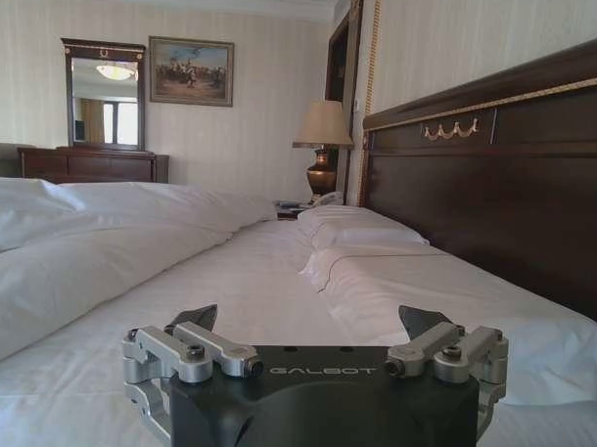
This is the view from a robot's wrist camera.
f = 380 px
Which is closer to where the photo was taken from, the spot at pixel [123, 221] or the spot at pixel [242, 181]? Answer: The spot at pixel [123, 221].
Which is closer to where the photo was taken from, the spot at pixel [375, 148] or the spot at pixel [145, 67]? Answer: The spot at pixel [375, 148].
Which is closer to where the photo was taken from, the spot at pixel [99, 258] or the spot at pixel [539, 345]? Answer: The spot at pixel [539, 345].
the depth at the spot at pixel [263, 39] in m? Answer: 3.68 m.
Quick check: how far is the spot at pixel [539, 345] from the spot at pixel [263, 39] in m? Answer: 3.73 m.
